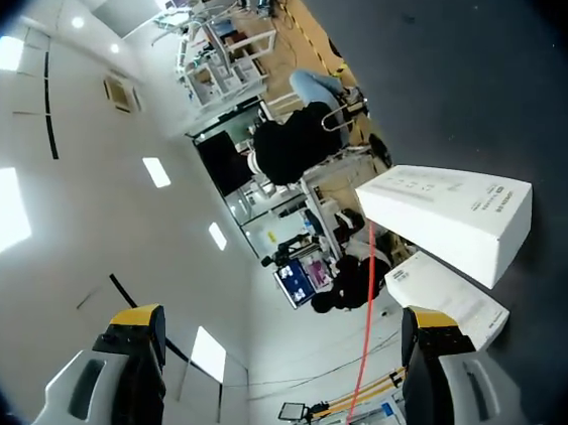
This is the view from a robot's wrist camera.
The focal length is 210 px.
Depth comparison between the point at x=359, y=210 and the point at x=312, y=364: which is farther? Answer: the point at x=359, y=210
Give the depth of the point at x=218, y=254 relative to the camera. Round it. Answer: 14 feet
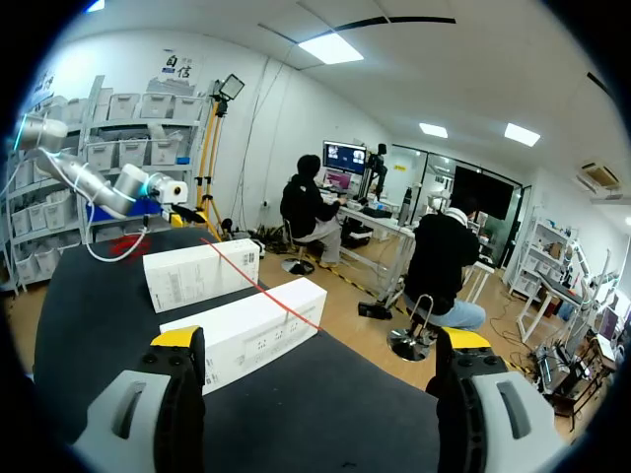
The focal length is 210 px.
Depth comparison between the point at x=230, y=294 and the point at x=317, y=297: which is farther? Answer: the point at x=230, y=294
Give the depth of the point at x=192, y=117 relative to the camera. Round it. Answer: 5 feet
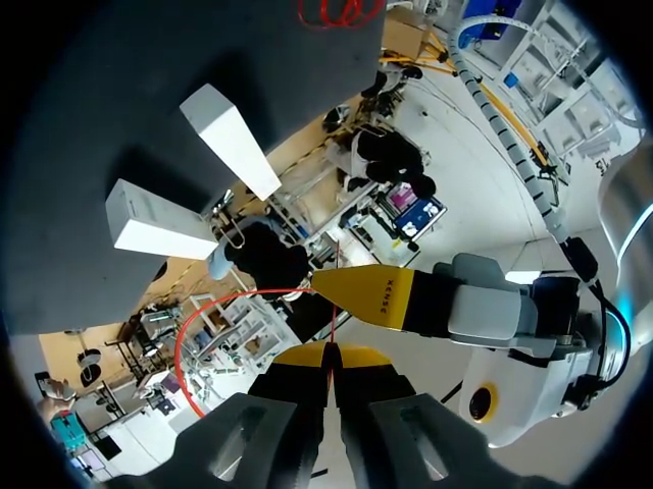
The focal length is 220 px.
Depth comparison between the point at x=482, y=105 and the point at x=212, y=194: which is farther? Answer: the point at x=212, y=194
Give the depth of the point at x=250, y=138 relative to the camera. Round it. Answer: 1 foot
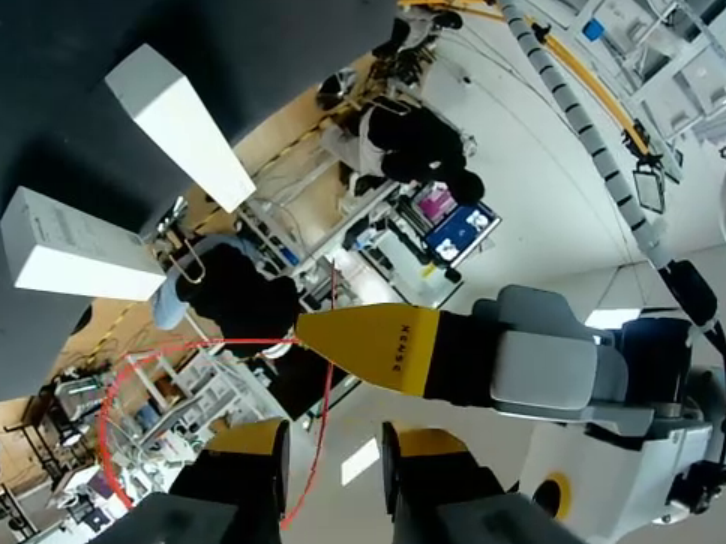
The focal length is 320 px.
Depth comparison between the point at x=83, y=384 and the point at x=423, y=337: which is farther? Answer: the point at x=83, y=384
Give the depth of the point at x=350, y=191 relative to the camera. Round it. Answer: 11 feet
